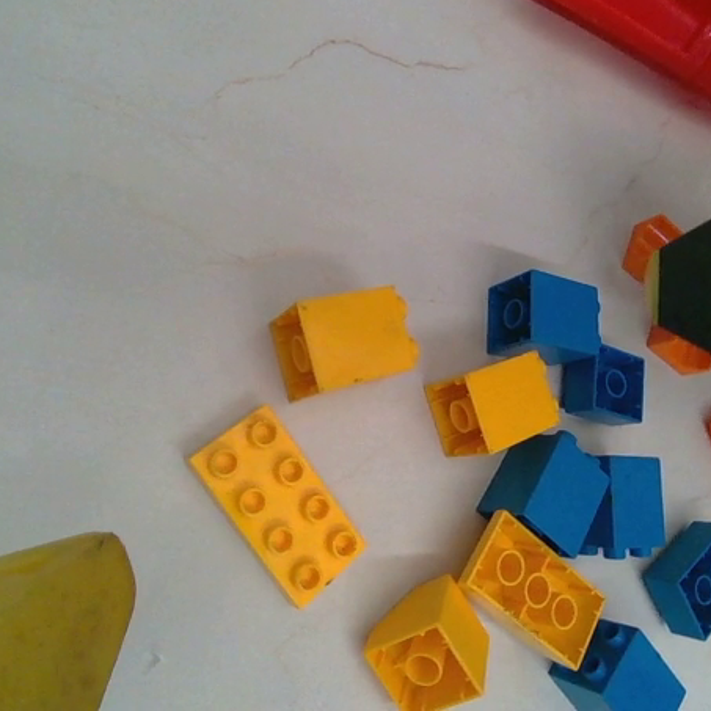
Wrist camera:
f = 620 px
Judging by the picture, is the gripper right of the yellow brick at (x=255, y=468) or left of it?
right
Which object is more distant from the gripper's fingertips, the blue lego at (x=694, y=581) or the blue brick at (x=550, y=484)?
blue lego
In screen terms, is the blue lego at (x=694, y=581) up or down from the yellow brick at (x=255, y=468)?
down
